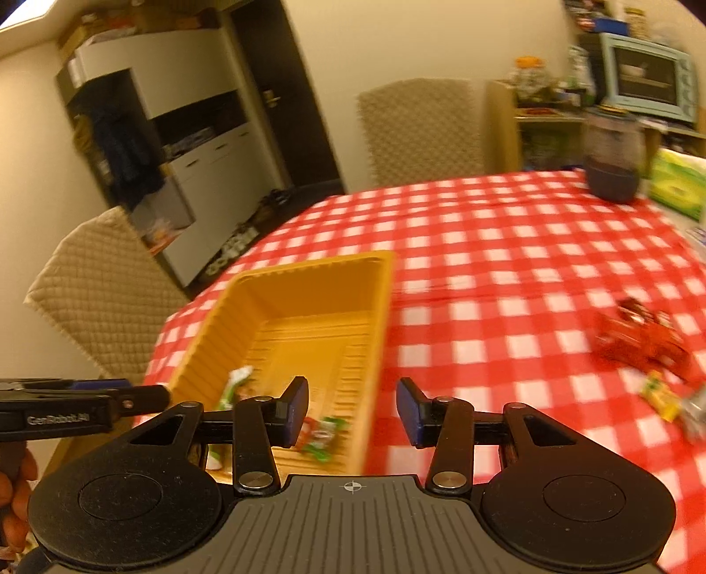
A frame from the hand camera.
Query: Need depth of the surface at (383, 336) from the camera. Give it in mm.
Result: 268
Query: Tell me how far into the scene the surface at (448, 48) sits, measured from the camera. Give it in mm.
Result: 991
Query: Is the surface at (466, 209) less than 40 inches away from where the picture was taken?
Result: yes
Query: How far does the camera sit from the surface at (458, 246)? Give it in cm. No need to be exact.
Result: 45
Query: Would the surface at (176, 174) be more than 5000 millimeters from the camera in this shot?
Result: no
